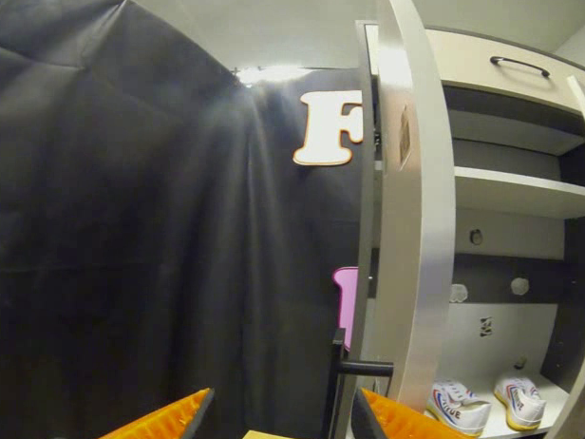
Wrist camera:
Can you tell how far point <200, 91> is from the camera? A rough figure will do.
0.72 metres
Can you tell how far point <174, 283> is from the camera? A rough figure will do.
0.61 metres
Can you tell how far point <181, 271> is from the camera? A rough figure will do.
0.63 metres
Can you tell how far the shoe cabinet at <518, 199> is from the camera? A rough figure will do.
0.44 metres
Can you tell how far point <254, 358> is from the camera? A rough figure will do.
0.80 metres
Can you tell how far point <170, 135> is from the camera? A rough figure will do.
0.62 metres
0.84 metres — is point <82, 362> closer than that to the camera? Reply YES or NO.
YES
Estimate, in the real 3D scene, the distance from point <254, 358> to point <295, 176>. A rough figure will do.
0.62 metres
